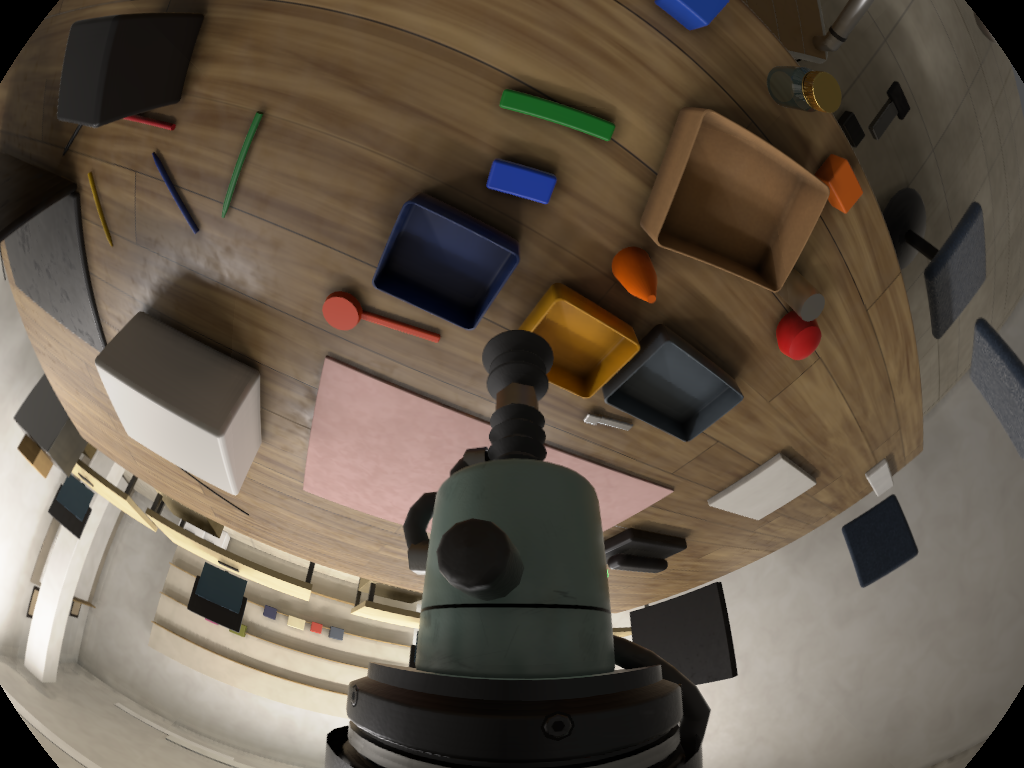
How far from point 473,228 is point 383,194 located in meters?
0.121

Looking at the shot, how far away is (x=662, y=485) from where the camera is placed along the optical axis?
787mm

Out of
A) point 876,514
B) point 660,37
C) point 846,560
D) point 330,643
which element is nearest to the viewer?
point 660,37

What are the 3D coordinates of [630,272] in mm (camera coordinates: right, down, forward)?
(134, -126, 376)

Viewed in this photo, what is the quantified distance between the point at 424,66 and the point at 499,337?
34.7 centimetres

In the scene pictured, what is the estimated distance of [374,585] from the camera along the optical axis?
7.324ft

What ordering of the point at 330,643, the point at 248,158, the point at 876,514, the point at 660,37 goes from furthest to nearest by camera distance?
the point at 330,643, the point at 876,514, the point at 248,158, the point at 660,37

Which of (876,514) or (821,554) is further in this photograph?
(821,554)

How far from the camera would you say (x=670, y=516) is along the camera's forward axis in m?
0.926

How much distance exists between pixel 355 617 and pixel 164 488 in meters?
4.390

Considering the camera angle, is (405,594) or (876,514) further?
(405,594)

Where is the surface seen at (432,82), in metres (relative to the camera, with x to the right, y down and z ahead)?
(-0.081, -0.308, 0.268)

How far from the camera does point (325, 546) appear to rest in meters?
1.207

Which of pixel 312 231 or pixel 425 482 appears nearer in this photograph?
pixel 312 231

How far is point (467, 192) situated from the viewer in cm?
35.8

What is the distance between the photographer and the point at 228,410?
46.3 centimetres

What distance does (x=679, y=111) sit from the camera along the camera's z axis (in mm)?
277

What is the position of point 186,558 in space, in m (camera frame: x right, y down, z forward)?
(-4.691, 2.515, 3.183)

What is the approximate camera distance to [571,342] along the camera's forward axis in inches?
19.70

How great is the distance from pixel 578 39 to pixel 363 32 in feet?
0.724

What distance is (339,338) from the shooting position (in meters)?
0.501

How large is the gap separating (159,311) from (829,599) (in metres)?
4.731

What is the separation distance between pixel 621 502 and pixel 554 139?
78.9cm
